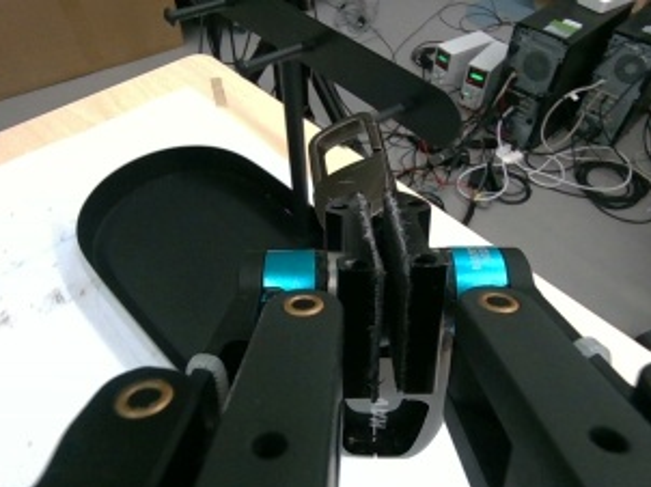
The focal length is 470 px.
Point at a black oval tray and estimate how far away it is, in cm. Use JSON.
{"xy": [158, 231], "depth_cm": 39.0}
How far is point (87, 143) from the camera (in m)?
0.474
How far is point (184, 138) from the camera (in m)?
0.488
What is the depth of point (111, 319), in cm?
33.9
